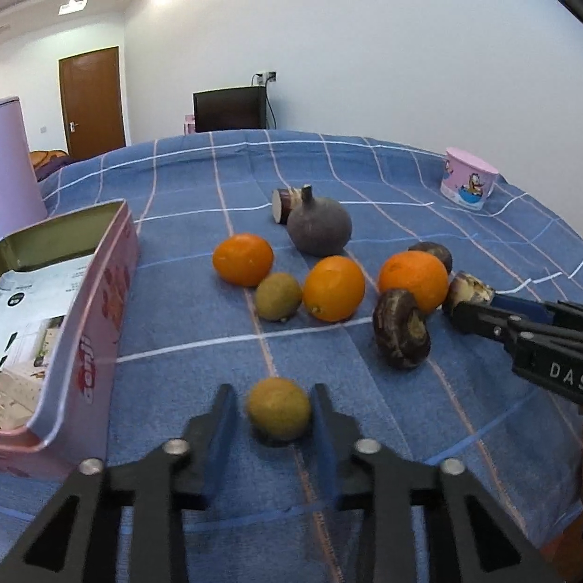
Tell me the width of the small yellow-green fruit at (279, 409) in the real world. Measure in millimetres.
24 mm
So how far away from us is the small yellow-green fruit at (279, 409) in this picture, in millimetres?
101 mm
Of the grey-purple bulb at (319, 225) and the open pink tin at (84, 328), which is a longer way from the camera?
The grey-purple bulb
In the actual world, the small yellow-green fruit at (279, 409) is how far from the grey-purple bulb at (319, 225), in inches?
5 in
